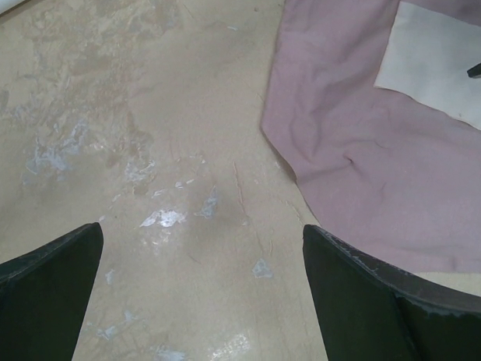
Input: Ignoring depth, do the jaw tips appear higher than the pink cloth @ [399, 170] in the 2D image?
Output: No.
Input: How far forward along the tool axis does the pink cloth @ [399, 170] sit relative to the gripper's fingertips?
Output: About 4.5 inches.
